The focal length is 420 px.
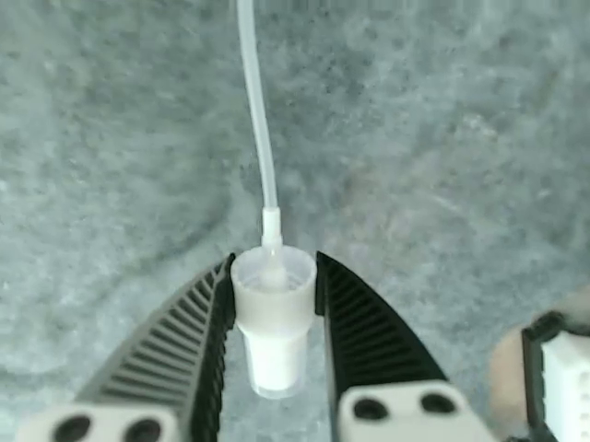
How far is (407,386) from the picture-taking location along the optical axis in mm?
77

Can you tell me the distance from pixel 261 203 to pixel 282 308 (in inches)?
1.31

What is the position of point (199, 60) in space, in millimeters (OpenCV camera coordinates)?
(-25, -44, 112)

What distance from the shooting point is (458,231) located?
133 millimetres

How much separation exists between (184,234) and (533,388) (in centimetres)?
14.3

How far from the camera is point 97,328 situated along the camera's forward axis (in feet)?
0.50

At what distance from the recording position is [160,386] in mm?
82

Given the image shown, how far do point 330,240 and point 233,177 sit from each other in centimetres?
3.7

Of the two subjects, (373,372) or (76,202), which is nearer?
(373,372)

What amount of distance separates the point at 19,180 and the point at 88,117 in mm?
33

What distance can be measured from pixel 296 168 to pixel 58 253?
0.281 ft

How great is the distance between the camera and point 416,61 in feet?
0.36

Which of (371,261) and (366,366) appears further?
(371,261)

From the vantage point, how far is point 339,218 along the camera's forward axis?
13.2 centimetres

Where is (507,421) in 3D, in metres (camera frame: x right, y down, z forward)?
(0.087, 0.081, 0.170)

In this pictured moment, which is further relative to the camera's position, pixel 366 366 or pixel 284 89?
pixel 284 89

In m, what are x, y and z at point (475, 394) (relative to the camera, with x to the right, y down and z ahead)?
(0.071, 0.067, 0.163)

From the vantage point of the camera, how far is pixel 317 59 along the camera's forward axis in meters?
0.11

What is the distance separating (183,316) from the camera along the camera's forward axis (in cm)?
10.3

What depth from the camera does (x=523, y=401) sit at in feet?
0.55

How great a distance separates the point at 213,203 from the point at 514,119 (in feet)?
0.30
